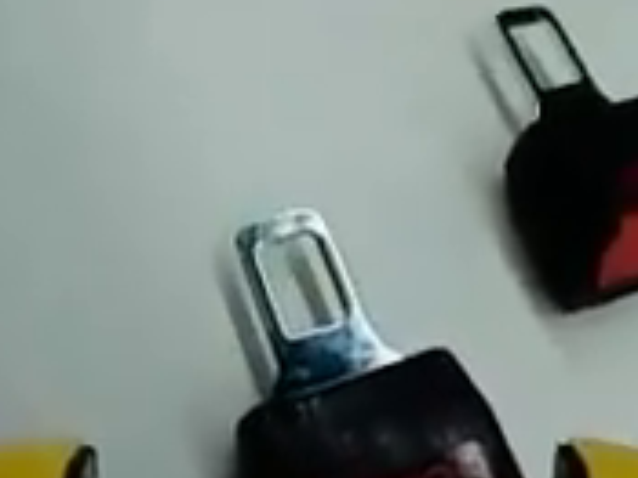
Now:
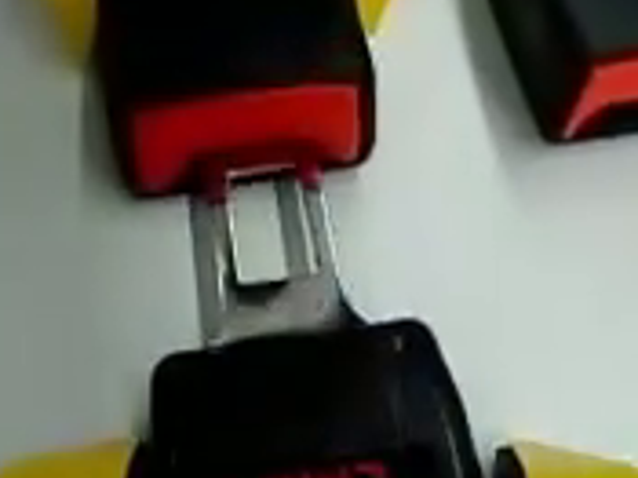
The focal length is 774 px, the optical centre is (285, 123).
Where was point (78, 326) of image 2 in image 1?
out of view
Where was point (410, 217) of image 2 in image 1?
out of view
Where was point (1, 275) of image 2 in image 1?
out of view
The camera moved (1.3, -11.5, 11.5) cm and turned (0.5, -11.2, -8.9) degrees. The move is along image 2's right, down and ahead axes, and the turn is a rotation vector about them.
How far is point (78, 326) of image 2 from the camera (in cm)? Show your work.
In image 1: out of view, so can't triangulate
Depth ≈ 14.0 cm
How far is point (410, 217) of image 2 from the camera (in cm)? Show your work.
In image 1: out of view, so can't triangulate
Depth ≈ 15.6 cm
